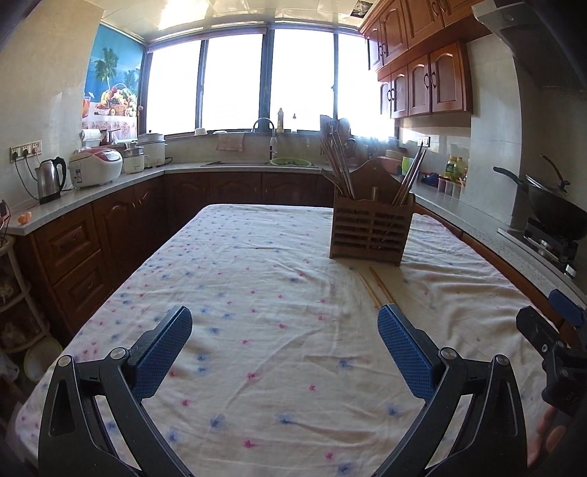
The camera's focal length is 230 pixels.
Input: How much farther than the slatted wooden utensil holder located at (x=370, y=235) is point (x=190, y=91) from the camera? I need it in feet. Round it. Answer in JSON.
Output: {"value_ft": 5}
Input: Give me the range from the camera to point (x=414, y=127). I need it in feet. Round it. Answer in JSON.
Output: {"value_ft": 5}
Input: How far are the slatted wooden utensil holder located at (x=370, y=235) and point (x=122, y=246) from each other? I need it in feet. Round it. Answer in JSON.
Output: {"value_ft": 4}
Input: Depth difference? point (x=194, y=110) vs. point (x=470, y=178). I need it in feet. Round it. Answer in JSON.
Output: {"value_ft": 4}
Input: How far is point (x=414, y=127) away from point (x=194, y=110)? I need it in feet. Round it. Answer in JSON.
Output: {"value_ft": 7}
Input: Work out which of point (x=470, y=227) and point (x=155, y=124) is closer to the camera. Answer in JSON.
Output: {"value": "point (x=470, y=227)"}
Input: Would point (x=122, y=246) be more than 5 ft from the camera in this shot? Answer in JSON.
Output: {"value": false}
